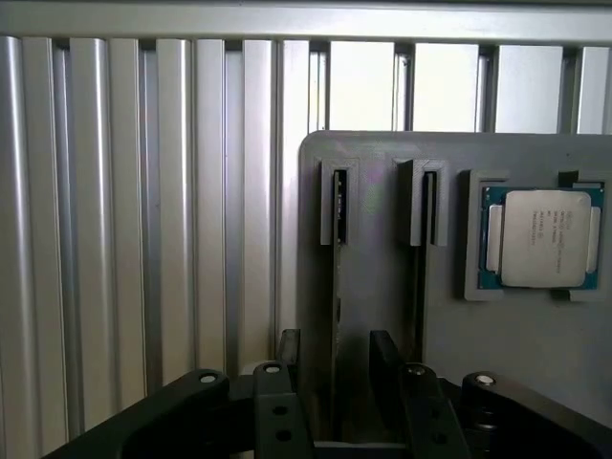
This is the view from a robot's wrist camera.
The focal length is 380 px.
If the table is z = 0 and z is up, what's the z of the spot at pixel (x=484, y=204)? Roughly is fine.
2 cm
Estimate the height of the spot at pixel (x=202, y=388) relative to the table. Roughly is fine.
9 cm
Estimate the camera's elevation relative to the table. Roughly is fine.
18 cm
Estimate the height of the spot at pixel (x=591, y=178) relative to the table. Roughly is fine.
2 cm
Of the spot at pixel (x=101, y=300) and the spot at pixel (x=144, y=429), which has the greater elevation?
the spot at pixel (x=144, y=429)
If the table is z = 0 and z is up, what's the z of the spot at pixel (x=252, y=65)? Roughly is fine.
0 cm
